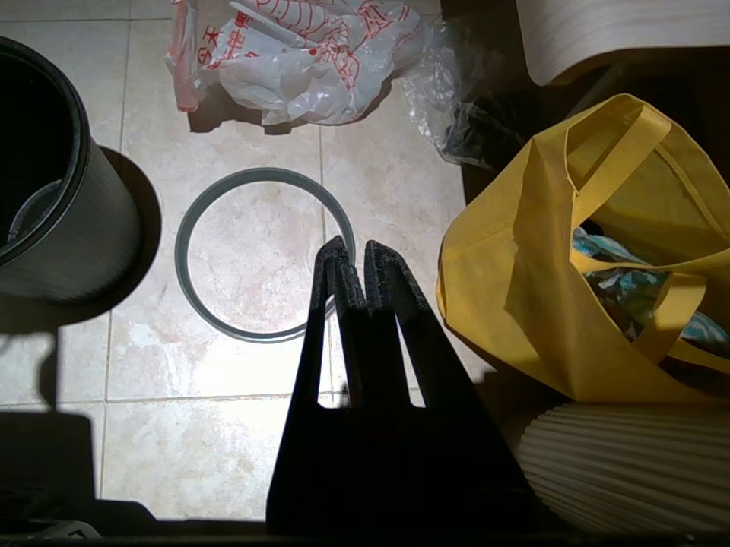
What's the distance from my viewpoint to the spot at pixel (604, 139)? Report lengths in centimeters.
41.5cm
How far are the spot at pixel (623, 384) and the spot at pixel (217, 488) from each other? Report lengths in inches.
19.9in
